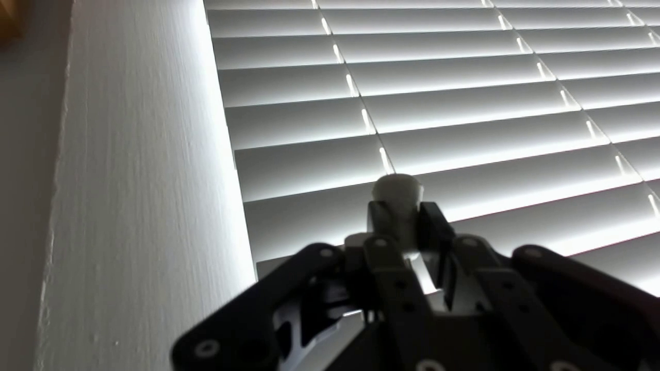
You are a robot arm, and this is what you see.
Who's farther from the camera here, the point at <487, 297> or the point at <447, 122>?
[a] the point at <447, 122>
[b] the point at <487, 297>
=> [a]
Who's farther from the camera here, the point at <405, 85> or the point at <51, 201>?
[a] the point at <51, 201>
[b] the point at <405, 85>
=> [b]
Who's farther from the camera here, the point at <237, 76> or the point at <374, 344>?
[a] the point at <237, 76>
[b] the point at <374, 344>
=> [a]
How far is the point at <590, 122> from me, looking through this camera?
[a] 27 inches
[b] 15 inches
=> [b]
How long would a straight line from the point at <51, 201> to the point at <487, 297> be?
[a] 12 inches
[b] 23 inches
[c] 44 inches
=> [a]
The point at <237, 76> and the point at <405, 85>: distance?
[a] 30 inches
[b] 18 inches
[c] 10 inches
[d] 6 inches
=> [d]
